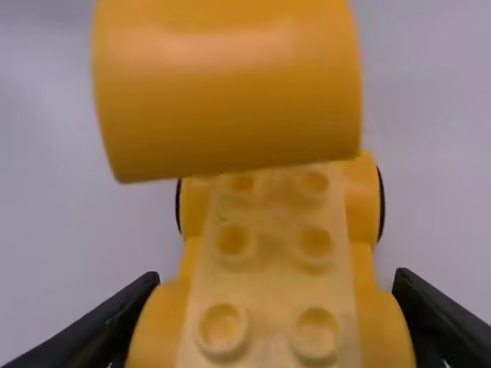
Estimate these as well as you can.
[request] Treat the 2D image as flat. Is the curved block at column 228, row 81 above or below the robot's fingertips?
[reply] Above
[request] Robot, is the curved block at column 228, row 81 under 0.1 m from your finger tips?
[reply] Yep
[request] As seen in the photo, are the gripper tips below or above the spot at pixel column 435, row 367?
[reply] Above
